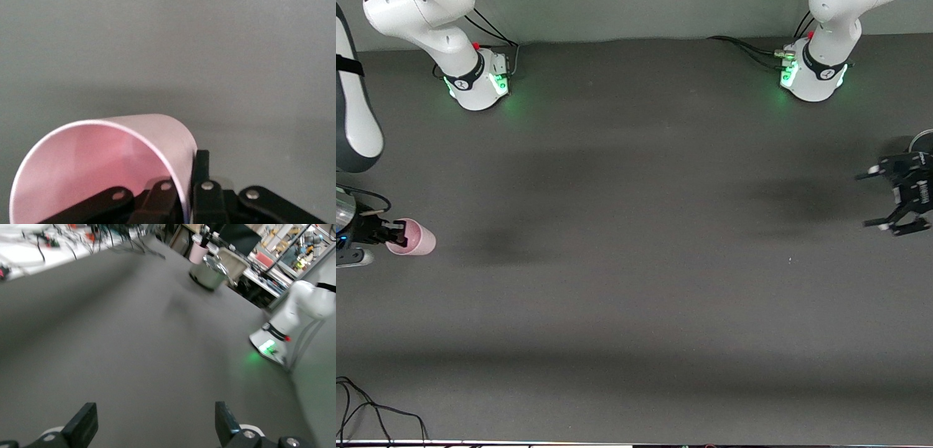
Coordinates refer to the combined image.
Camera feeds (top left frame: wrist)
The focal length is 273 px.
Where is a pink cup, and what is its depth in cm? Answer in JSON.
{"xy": [97, 167], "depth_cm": 19.4}
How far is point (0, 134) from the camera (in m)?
0.413
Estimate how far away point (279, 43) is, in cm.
36.5
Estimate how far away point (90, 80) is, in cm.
39.1
